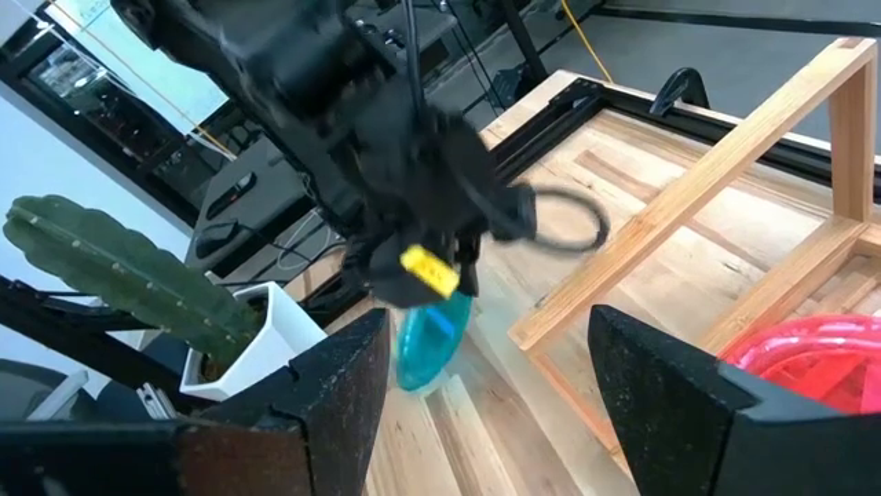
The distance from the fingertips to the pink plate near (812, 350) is 307 millimeters.
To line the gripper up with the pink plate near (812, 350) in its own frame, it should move 236 millimeters to the right and 114 millimeters down.
